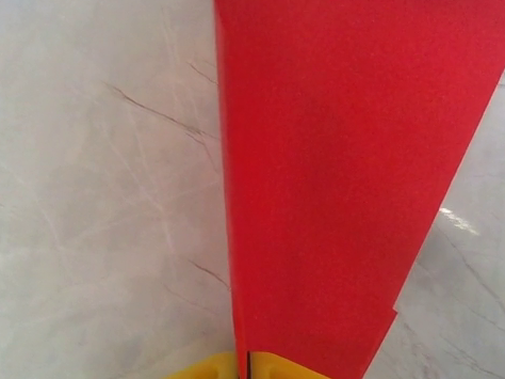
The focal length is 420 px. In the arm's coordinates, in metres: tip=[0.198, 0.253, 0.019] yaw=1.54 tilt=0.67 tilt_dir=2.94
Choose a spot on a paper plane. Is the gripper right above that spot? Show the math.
Paper plane: pixel (351, 152)
Going straight down, the gripper lands at: (239, 368)
Offset right in the picture ≈ 0.031 m
Offset up in the picture ≈ 0.057 m
Picture right, in the arm's axes = (cos(yaw), sin(yaw)) = (cos(1.54), sin(1.54)) = (0.031, 1.000)
Picture up, in the arm's axes = (-sin(yaw), cos(yaw)) = (-1.000, 0.031)
Move = offset right × picture right + offset up × picture up = 0.031 × (0.031, 1.000) + 0.057 × (-1.000, 0.031) = (-0.056, 0.033) m
New position = tip + move = (0.198, 0.253) + (-0.056, 0.033) = (0.142, 0.286) m
Length of the move = √((-0.056)² + 0.033²) = 0.065 m
Lined up (within 0.02 m)? 0.065 ≥ 0.02, so no
